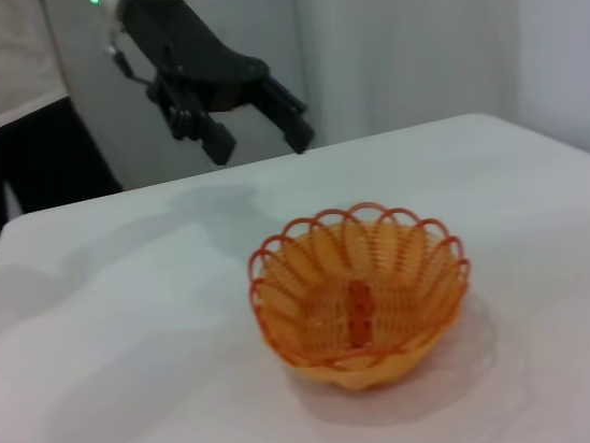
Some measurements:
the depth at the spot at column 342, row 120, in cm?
185.8

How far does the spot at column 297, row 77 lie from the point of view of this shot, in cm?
209.3

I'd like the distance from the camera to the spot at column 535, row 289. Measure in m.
0.472

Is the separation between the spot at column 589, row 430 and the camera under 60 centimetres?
Yes.

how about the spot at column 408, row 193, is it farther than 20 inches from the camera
Yes.

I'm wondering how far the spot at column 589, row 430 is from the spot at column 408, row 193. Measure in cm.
33.9

